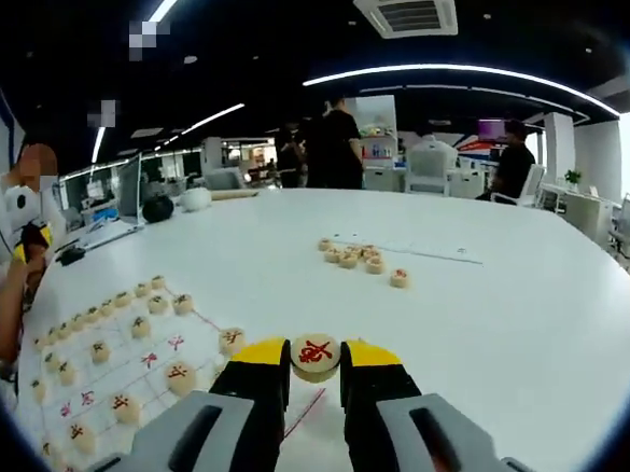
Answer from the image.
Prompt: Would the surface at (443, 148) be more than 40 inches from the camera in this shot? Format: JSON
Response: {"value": true}

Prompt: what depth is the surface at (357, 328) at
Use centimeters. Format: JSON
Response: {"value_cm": 19.5}

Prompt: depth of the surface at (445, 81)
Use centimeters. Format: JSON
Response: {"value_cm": 346.9}

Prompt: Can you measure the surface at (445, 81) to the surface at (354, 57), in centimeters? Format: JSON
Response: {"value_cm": 228.8}

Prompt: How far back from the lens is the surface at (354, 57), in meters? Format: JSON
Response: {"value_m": 2.826}

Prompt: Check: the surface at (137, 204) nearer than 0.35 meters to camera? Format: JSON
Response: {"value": false}

